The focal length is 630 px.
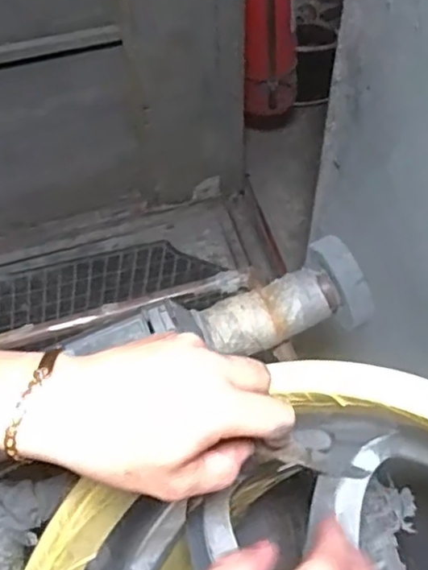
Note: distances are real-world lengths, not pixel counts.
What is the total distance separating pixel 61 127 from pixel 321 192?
2.196 ft

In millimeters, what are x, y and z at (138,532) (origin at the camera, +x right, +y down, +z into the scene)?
(-58, 192, 513)

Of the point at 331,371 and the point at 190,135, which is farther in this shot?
the point at 190,135

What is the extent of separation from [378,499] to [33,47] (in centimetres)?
99.8

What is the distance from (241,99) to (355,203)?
60.3cm

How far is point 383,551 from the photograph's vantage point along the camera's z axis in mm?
541

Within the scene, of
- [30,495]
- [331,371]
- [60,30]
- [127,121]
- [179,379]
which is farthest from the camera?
[127,121]

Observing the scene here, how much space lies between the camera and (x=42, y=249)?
1505 mm

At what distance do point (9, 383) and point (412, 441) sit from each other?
255 millimetres

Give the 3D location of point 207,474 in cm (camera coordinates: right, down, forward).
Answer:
(-0.3, 9.6, 33.2)

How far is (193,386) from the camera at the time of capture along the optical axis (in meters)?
0.315

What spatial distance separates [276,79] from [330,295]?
2.852 feet

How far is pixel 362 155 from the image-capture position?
2.719ft

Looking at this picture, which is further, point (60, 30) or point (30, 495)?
point (60, 30)

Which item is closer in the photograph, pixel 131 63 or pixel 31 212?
pixel 131 63

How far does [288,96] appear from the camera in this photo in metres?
1.409

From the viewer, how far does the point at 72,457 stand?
30.9 cm

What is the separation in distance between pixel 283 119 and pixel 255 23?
0.485 m

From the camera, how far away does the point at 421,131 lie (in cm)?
68.5

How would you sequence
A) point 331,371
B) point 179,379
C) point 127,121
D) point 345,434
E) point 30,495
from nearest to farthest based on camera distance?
point 179,379 < point 331,371 < point 345,434 < point 30,495 < point 127,121

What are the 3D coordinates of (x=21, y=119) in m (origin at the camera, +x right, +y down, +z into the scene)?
(-0.402, -0.350, 1.313)

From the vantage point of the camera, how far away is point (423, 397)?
347 millimetres

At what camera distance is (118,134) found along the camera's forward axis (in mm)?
1415
